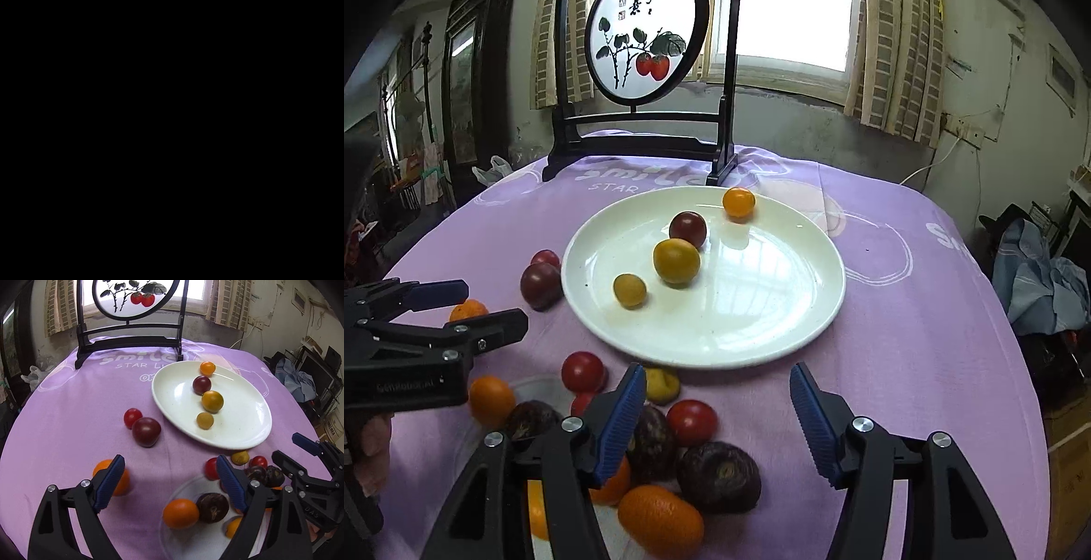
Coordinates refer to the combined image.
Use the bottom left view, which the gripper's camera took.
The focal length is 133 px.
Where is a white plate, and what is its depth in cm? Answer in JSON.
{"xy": [236, 430], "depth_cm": 21.7}
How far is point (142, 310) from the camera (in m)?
0.28
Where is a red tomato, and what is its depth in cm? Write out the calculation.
Position in the image: (132, 417)
Endpoints: (124, 424), (138, 409)
Size in pixels = sqrt((138 - 124)^2 + (424 - 409)^2) = 21 px
True size ≈ 3.3 cm
Depth = focal length * true size / size in pixels = 133 * 3.3 / 21 = 20.9 cm
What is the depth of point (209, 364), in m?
0.30
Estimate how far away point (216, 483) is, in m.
0.16
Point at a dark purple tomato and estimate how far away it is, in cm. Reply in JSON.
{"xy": [146, 431], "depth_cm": 17.2}
